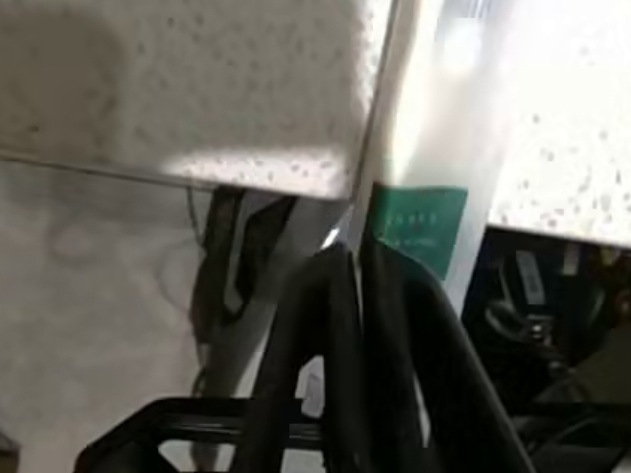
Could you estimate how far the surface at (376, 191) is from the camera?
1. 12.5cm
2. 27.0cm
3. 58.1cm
2
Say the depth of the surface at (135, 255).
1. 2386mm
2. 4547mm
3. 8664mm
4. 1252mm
4
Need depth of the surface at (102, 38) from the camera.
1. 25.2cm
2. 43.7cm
1
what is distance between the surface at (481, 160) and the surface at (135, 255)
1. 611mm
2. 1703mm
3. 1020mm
3
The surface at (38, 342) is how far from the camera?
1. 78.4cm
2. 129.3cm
2
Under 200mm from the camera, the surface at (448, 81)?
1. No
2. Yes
1
